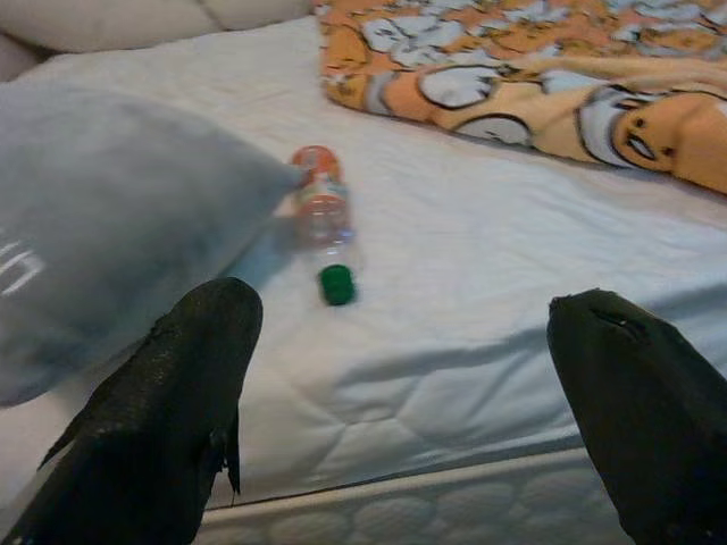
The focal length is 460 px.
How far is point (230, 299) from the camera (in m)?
0.089
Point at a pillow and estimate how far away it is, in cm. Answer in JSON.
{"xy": [132, 199], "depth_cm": 31.0}
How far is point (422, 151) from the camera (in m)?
0.561
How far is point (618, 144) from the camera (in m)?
0.442
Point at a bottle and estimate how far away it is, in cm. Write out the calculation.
Location: (322, 199)
Edge pixels: (299, 228), (350, 222)
Size in pixels = √((350 − 299)² + (228 − 222)²) = 51 px
Actual size ≈ 4.9 cm
Distance = focal length × actual size ÷ size in pixels = 460 × 4.9 ÷ 51 = 44.2 cm
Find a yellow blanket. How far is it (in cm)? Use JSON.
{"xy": [611, 82], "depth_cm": 45.5}
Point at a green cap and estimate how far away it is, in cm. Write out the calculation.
Location: (336, 278)
Edge pixels: (332, 264), (341, 304)
Size in pixels = √((341 − 332)² + (304 − 264)²) = 41 px
Actual size ≈ 3.4 cm
Distance = focal length × actual size ÷ size in pixels = 460 × 3.4 ÷ 41 = 38.1 cm
